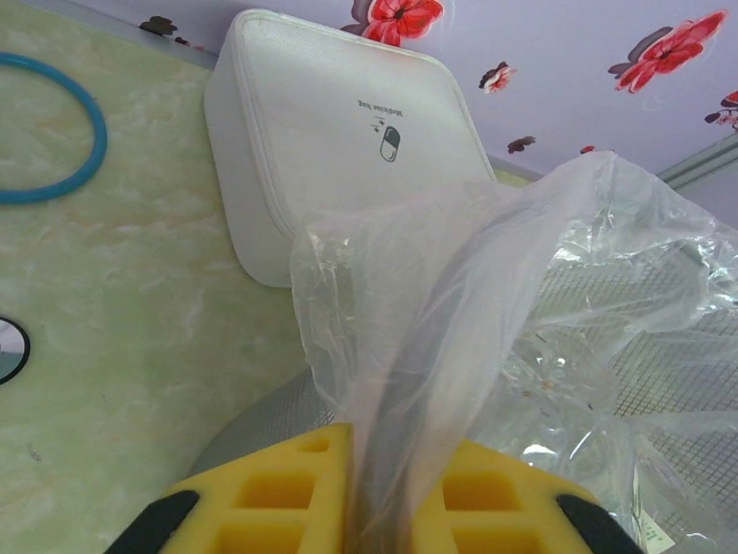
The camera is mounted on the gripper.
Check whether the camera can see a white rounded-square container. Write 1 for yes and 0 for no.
1
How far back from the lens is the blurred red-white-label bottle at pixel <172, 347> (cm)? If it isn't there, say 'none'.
none
